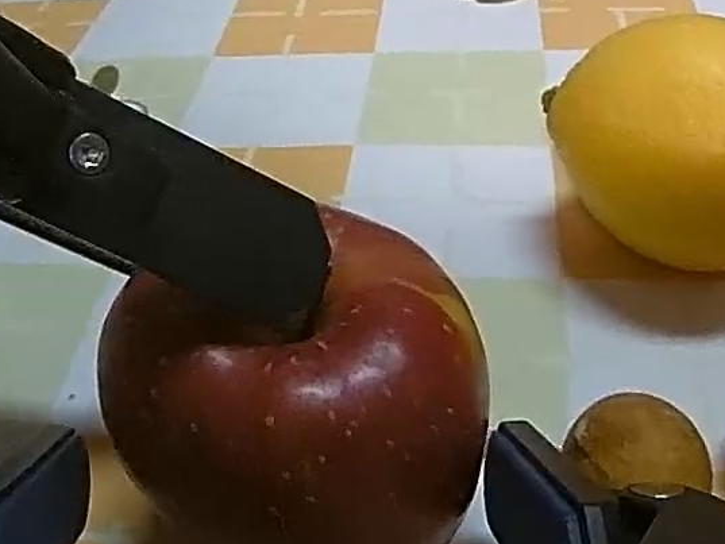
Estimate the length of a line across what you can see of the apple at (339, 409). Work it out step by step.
Real span ≈ 5.0 cm
Edges: (137, 483), (484, 358)
Apparent span = √((484 - 137)² + (483 - 358)²) = 369 px
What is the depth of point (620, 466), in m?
0.156
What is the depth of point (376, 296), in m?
0.133
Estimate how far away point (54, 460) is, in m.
0.118
